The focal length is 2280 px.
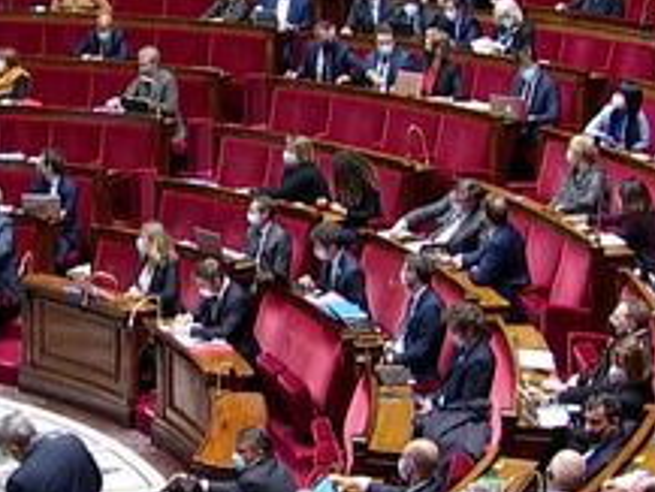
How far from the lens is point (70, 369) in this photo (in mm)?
12205

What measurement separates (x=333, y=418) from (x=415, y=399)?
43.0 inches

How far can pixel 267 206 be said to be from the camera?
11.6 metres

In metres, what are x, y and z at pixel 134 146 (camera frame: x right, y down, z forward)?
(-1.17, -0.60, 13.75)

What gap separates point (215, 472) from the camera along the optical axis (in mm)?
9099

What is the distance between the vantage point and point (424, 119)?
13072 mm

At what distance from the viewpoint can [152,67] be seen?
45.6ft

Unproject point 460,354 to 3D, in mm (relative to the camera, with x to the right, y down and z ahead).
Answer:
(522, 428, 9055)

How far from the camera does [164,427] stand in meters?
11.4

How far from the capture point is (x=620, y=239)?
1059 centimetres

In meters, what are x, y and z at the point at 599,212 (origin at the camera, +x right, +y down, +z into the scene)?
(1.30, -0.16, 11.05)

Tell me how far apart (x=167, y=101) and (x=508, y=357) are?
4998 mm

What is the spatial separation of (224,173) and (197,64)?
6.17 ft

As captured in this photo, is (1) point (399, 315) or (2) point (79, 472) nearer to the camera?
(2) point (79, 472)

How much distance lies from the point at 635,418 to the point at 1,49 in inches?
300

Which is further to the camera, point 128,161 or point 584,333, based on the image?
point 128,161

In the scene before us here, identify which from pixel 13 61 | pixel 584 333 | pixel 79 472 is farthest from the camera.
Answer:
pixel 13 61

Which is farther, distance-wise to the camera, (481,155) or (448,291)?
(481,155)

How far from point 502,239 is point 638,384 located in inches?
86.3

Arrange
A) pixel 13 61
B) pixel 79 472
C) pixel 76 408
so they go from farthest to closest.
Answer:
pixel 13 61 → pixel 76 408 → pixel 79 472

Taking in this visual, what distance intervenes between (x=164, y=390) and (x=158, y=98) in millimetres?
2926

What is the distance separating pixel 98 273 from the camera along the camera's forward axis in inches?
495

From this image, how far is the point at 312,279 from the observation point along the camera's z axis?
1117 cm
